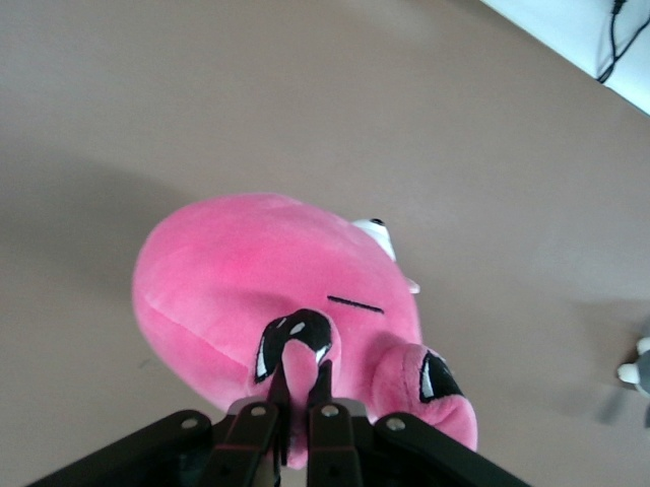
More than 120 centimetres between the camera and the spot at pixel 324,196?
no
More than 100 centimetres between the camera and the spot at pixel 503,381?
no
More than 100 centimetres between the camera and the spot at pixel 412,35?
no
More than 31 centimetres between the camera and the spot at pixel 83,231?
yes
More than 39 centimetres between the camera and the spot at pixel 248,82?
yes
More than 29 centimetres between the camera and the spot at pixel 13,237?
yes
